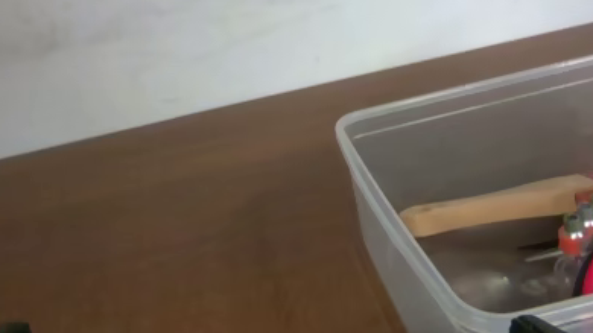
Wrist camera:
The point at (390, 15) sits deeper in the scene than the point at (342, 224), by 0.22 m.
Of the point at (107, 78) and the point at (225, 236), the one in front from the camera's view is the point at (225, 236).
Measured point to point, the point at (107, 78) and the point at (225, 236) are 0.29 m apart.
